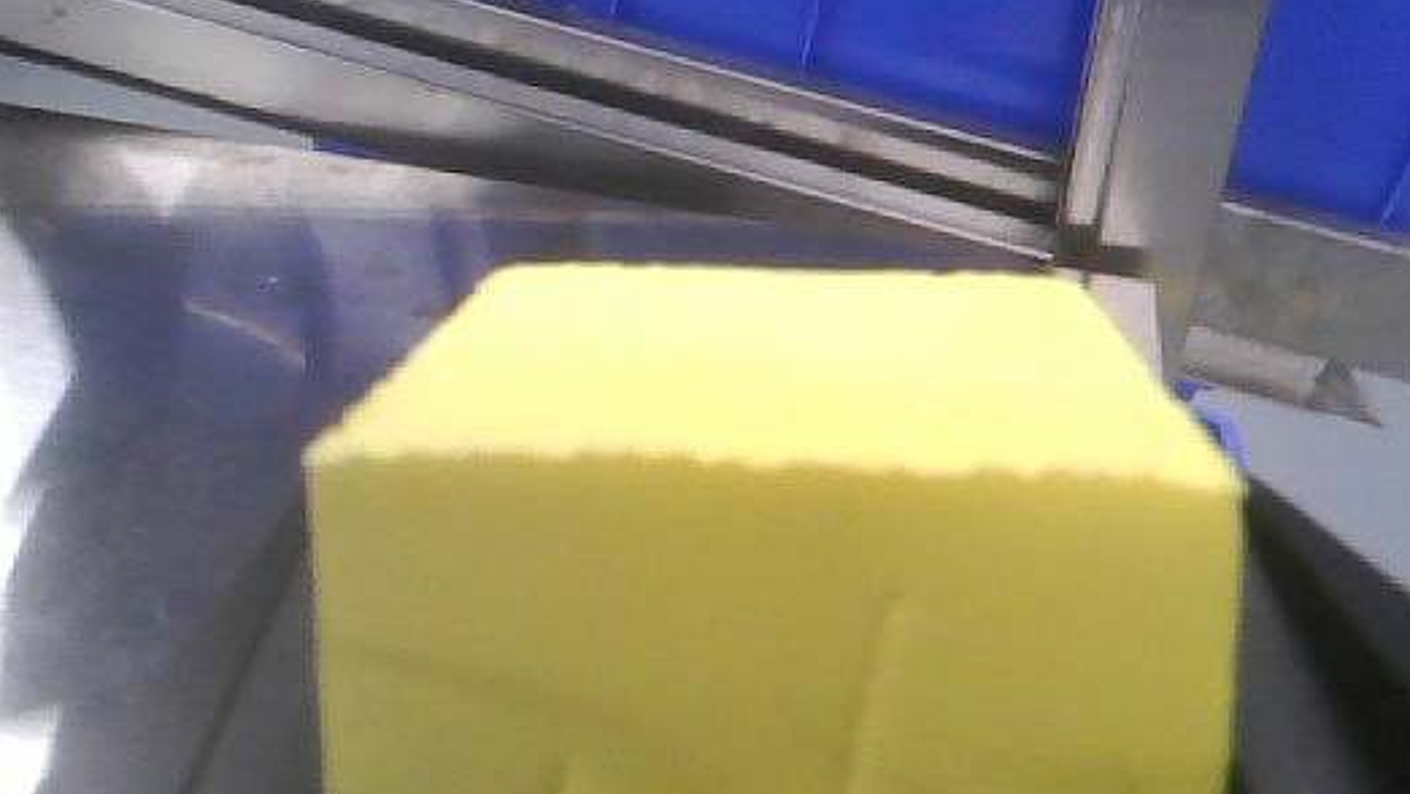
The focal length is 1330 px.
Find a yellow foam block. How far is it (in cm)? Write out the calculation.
Pixel: (741, 581)
Edge pixels: (320, 583), (1238, 583)
Size in pixels = 1238 − 320 = 918 px
Actual size ≈ 5.2 cm
Distance from the camera = focal length × actual size / size in pixels = 1330 × 5.2 / 918 = 7.5 cm
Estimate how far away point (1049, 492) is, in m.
0.07
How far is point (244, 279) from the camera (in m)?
0.53
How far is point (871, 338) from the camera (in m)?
0.10
